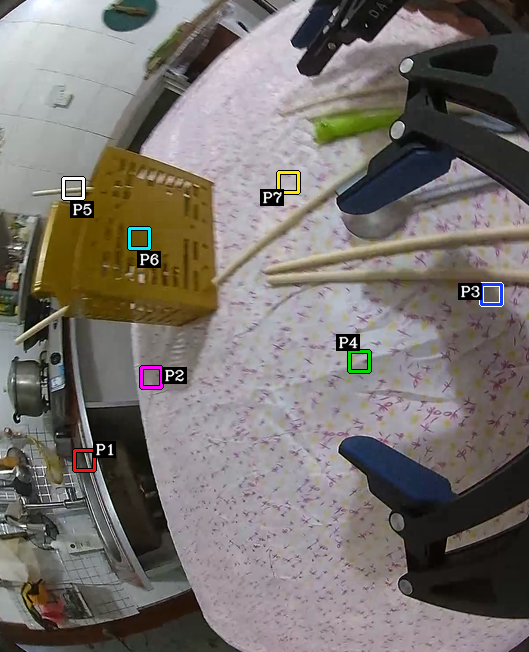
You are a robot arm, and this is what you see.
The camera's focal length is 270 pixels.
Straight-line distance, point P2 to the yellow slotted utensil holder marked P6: 0.188 meters.
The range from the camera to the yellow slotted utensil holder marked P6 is 0.195 meters.
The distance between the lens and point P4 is 0.149 meters.
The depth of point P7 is 0.195 meters.
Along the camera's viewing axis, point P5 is 0.212 meters out.
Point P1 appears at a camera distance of 0.742 meters.
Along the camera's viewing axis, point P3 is 0.100 meters out.
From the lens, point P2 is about 0.319 meters away.
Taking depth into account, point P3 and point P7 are 0.167 meters apart.
